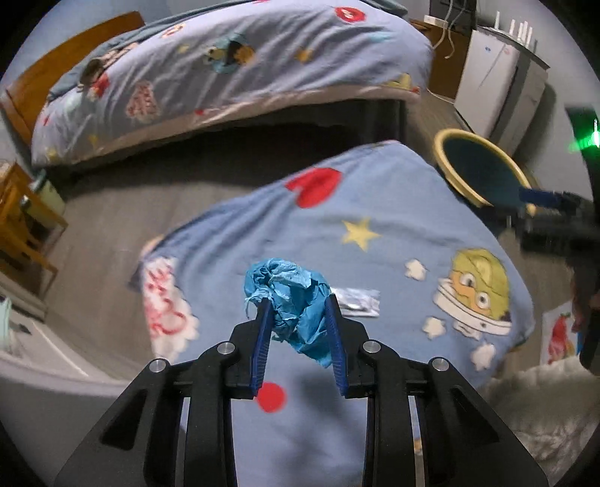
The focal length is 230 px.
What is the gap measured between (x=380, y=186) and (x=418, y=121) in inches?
32.63

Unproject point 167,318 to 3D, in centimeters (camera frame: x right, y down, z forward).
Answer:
(-16.9, 9.0, 24.8)

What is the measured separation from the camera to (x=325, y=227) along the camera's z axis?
12.31 inches

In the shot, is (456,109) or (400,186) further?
(456,109)

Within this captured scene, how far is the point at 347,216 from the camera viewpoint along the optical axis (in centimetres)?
31.8

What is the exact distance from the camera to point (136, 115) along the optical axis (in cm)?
53.2

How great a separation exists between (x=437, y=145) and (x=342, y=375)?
0.45 m

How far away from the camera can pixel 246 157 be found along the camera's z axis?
2.452 ft

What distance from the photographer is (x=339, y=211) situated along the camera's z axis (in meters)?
0.32

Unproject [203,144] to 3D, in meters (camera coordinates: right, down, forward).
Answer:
(-0.388, -0.415, 0.808)

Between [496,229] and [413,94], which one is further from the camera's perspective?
[413,94]

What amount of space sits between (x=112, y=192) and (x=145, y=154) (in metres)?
0.23

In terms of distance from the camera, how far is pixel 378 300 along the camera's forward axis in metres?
0.26

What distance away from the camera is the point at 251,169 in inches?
28.17

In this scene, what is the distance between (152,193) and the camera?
0.71m

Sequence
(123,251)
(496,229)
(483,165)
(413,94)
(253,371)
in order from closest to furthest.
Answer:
1. (253,371)
2. (496,229)
3. (413,94)
4. (483,165)
5. (123,251)

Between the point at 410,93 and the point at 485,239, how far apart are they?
306mm

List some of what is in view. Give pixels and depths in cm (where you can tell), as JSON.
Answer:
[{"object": "blue cartoon-print bedspread", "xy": [375, 209], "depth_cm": 32.2}, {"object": "crumpled blue paper wad", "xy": [289, 296], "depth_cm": 12.4}, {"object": "white cabinet", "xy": [488, 78]}, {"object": "small silver wrapper", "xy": [356, 302], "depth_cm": 26.2}, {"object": "bin", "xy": [446, 150]}, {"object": "wooden chair", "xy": [23, 224]}]
